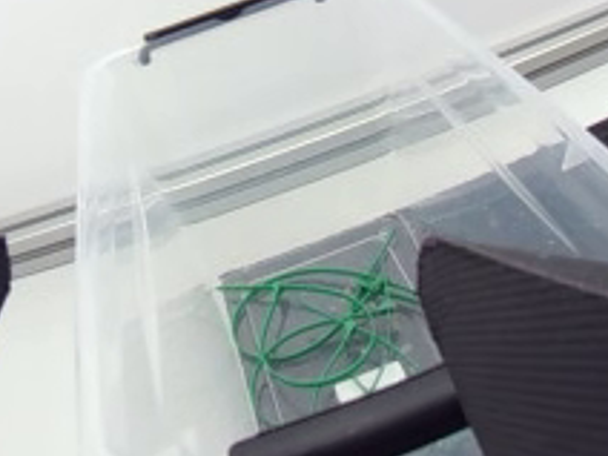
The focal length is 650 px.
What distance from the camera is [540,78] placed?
549mm

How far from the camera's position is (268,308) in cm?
42.5

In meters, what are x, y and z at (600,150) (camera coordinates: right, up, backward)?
(0.104, 0.022, -0.209)

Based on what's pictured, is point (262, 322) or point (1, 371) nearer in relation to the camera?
point (262, 322)

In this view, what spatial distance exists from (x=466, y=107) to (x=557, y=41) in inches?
12.34

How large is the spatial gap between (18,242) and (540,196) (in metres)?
0.418

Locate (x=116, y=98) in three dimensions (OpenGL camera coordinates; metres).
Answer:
(-0.109, 0.073, -0.360)

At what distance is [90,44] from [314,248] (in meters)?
0.228

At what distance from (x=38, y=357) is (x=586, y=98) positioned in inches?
19.51

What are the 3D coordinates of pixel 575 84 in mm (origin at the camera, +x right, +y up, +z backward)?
(249, 117, -546)

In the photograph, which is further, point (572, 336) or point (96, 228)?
point (96, 228)

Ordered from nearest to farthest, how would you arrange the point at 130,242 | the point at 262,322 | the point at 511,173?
the point at 511,173 < the point at 130,242 < the point at 262,322

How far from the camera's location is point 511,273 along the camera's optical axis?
0.074 m

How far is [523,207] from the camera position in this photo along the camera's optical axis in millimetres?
264

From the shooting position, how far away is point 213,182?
1.471 ft

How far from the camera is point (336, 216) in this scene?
1.559 feet

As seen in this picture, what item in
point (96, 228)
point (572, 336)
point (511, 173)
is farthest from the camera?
point (511, 173)

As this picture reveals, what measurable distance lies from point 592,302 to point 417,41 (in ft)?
0.922

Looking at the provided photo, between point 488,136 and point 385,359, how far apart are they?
0.510 feet

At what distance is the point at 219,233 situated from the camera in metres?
0.490

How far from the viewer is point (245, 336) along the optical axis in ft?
1.355

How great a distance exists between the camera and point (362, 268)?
431 mm
